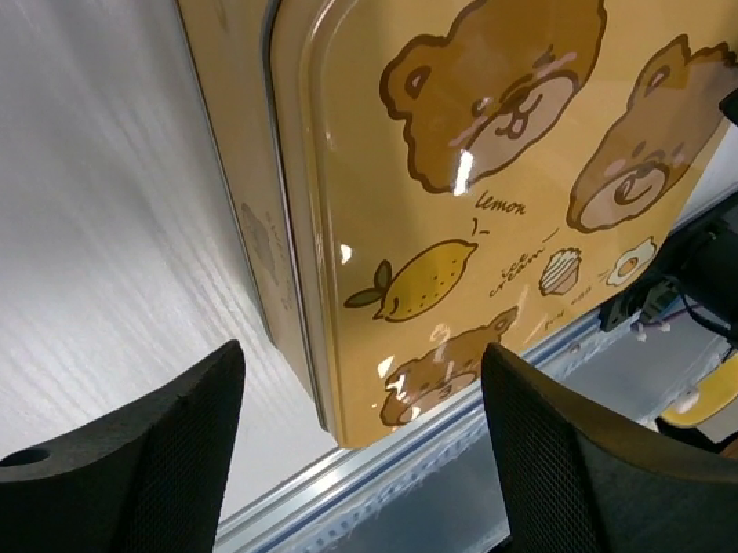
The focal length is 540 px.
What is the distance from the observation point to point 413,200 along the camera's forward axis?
0.125 m

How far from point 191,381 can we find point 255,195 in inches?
2.21

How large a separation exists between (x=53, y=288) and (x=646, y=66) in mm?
181

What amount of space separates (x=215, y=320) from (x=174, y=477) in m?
0.124

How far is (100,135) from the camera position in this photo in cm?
14.4

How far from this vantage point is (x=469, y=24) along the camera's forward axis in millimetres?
101

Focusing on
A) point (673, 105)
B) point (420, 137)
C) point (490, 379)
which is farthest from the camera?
point (673, 105)

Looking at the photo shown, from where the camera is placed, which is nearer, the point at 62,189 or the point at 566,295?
the point at 62,189

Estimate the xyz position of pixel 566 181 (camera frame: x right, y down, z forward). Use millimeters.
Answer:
(58, -28, 160)

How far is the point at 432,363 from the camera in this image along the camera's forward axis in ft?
0.631

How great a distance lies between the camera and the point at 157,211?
6.60 inches

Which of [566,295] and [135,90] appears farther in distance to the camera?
[566,295]

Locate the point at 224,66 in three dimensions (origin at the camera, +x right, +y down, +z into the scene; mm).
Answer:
(-33, -47, 123)

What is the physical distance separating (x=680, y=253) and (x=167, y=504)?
448 mm

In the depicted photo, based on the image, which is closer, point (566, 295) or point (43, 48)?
point (43, 48)

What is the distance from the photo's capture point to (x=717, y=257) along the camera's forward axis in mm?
419

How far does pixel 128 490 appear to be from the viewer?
0.073 metres

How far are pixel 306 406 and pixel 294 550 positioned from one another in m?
0.168

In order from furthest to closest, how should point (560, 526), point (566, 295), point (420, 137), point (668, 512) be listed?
point (566, 295), point (420, 137), point (560, 526), point (668, 512)

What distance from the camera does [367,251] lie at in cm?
12.9

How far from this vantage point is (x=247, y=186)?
0.488 feet

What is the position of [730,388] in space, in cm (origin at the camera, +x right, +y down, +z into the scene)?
(96.2, 29.8, 141.5)

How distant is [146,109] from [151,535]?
111 mm
